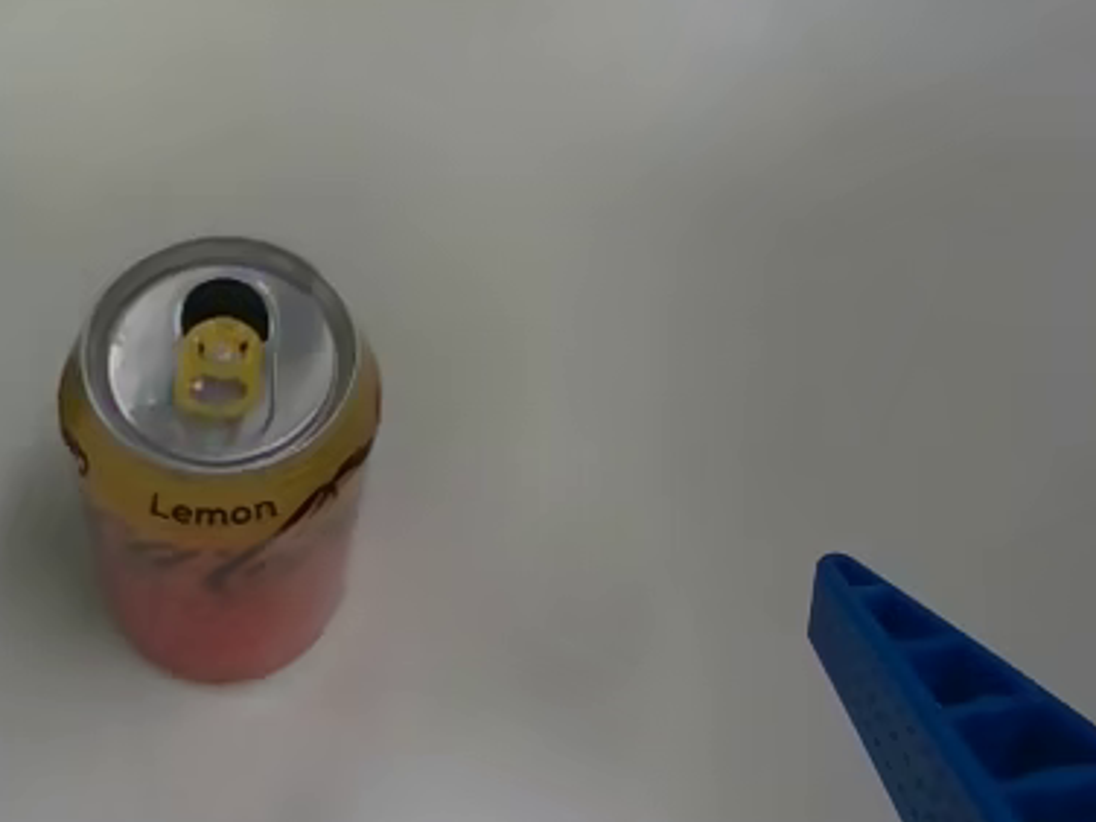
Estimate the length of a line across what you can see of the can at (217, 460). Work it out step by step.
Real span: about 5.9 cm
Endpoints: (86, 494), (377, 420)
Span in the image = sqrt((377 - 86)^2 + (494 - 420)^2) = 300 px
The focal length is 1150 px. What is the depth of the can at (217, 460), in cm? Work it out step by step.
Depth = focal length * real span / span in the image = 1150 * 5.9 / 300 = 22.6 cm
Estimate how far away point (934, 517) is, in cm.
36.4
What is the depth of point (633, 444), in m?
0.37
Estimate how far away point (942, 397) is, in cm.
39.1
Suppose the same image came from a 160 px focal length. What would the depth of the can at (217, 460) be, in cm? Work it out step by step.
Depth = focal length * real span / span in the image = 160 * 5.9 / 300 = 3.1 cm
